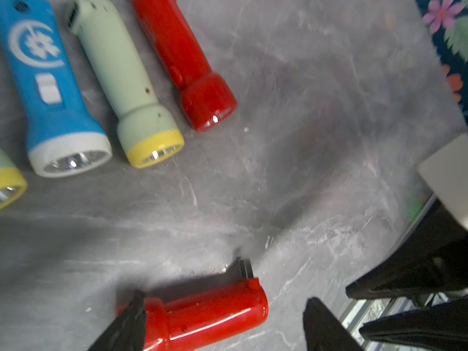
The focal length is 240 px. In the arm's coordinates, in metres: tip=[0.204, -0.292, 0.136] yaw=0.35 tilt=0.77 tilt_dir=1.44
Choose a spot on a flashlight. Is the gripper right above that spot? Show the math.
Flashlight: at (214, 315)
Where the gripper would land: (172, 264)
Gap right in the image ≈ 0.028 m
Gap up in the image ≈ -0.031 m
Image right, in the arm's axes = (cos(yaw), sin(yaw)) = (cos(0.35), sin(0.35)) = (0.939, 0.343)
Image up, in the arm's axes = (-sin(yaw), cos(yaw)) = (-0.343, 0.939)
Move = gap right × image right + gap up × image up = 0.028 × (0.939, 0.343) + (-0.031) × (-0.343, 0.939) = (0.037, -0.020) m
New position = tip + move = (0.204, -0.292) + (0.037, -0.020) = (0.241, -0.312) m
Distance to move = √(0.037² + (-0.020)²) = 0.042 m
Lined up (within 0.02 m)? 0.042 ≥ 0.02, so no
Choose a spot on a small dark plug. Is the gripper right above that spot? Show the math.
Small dark plug: at (245, 269)
Where the gripper would land: (172, 264)
Gap right in the image ≈ 0.069 m
Gap up in the image ≈ -0.007 m
Image right, in the arm's axes = (cos(yaw), sin(yaw)) = (cos(0.35), sin(0.35)) = (0.939, 0.343)
Image up, in the arm's axes = (-sin(yaw), cos(yaw)) = (-0.343, 0.939)
Move = gap right × image right + gap up × image up = 0.069 × (0.939, 0.343) + (-0.007) × (-0.343, 0.939) = (0.067, 0.017) m
New position = tip + move = (0.204, -0.292) + (0.067, 0.017) = (0.271, -0.275) m
Distance to move = √(0.067² + 0.017²) = 0.069 m
Lined up (within 0.02 m)? 0.069 ≥ 0.02, so no
